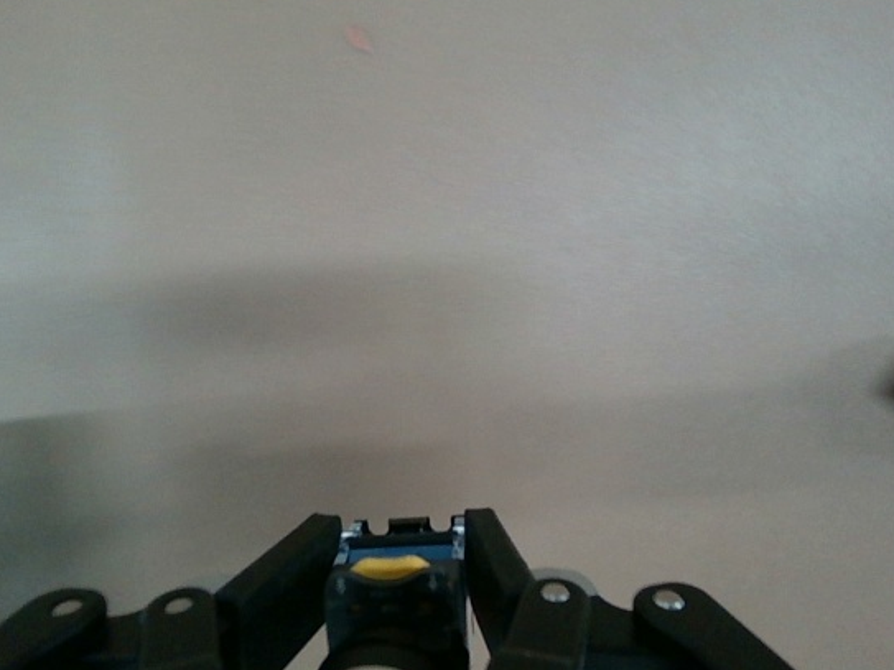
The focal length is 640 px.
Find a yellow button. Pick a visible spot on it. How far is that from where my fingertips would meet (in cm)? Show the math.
Where the fingertips would meet: at (403, 539), depth ~ 16.4 cm
Yellow button: at (402, 567), depth ~ 12.1 cm
Ahead = object depth - fingertip depth = 12.1 - 16.4 = -4.3 cm
Right of the fingertips ~ 0.3 cm
Down from the fingertips ~ -1.1 cm
Distance = sqrt(ahead**2 + right**2 + down**2) = sqrt((-4.3)**2 + 0.3**2 + (-1.1)**2) = 4.4 cm
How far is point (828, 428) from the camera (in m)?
0.268
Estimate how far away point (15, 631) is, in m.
0.100
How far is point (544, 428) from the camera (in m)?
0.268
